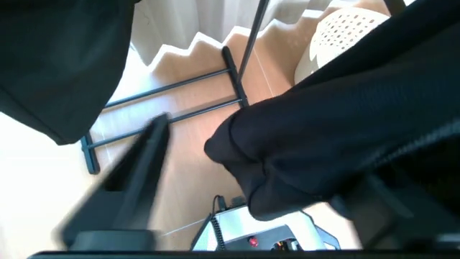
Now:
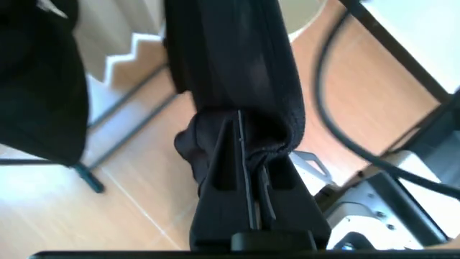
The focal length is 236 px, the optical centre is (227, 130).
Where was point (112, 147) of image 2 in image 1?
[127, 132]
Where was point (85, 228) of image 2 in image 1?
[61, 203]
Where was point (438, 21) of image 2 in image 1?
out of view
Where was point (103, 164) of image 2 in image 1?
[109, 145]
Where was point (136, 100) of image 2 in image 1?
[171, 96]
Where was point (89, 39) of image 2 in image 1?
[154, 19]
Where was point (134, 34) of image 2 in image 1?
[198, 34]
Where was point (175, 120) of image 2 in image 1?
[200, 133]
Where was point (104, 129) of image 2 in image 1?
[127, 112]
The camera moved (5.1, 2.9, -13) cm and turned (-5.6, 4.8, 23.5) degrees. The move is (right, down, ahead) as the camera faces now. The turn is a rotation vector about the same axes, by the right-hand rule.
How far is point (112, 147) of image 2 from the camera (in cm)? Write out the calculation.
Match in image 1: (127, 132)
Lens distortion: small
Corrected for the turn = (127, 132) rotated by (5.6, -4.8, -23.5) degrees = (109, 154)
Disparity in y = 154 - 147 = 7 px, too small to triangulate
Estimated depth ≈ 122.4 cm
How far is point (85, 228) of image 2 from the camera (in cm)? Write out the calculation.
Match in image 1: (61, 203)
Lens distortion: small
Corrected for the turn = (61, 203) rotated by (5.6, -4.8, -23.5) degrees = (78, 247)
Disparity in y = 247 - 228 = 19 px
Pixels from centre = 247 - 130 = 117 px
Depth = (focal length * move down - pixels from centre * move ahead) / disparity = (236 * 2.9 - 117 * (-13)) / 19 = (684.4 - (-1521)) / 19 = 2205.4 / 19 = 116.1 cm
